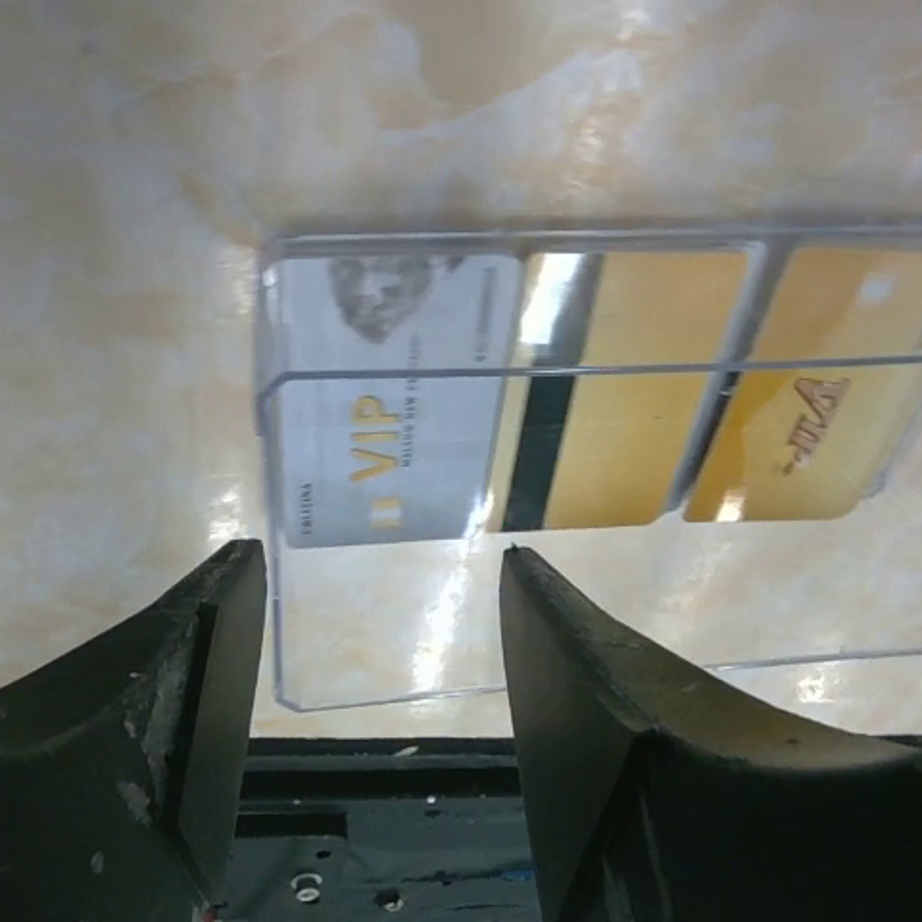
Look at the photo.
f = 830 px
In this picture, the gold credit card seen at (869, 302) is left of the gripper or right?
Answer: right
Teleop check — nudging the hand 40 mm forward, would it still be short of the gold credit card seen at (869, 302)?
Answer: yes
